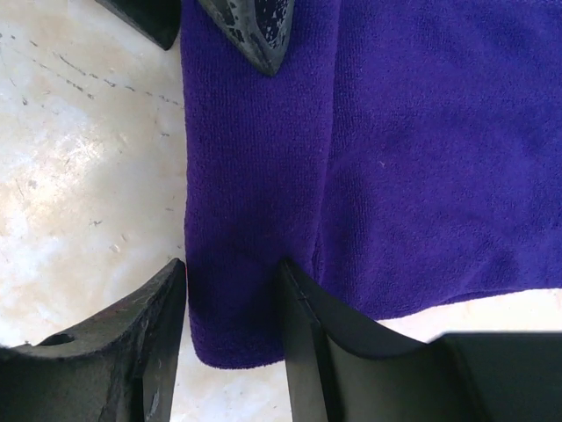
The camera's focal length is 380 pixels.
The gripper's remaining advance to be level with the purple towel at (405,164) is 4cm.
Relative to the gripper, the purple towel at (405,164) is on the right.
